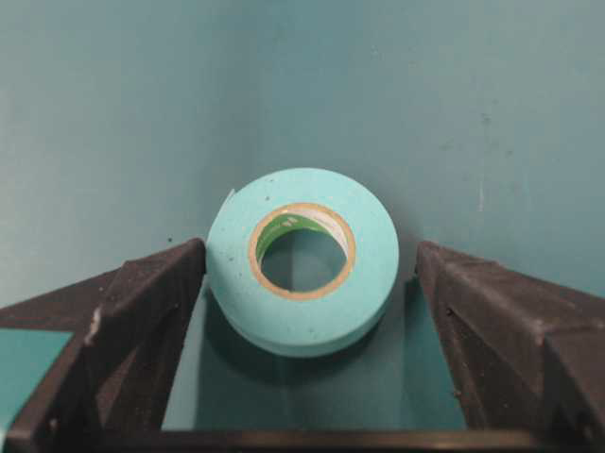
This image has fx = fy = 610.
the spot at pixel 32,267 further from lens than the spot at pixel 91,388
yes

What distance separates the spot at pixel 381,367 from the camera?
approximately 16.6 centimeters

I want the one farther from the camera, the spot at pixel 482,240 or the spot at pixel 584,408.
the spot at pixel 482,240

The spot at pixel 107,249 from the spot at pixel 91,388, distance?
approximately 10.1 centimeters

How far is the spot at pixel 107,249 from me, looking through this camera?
approximately 18.9 centimeters

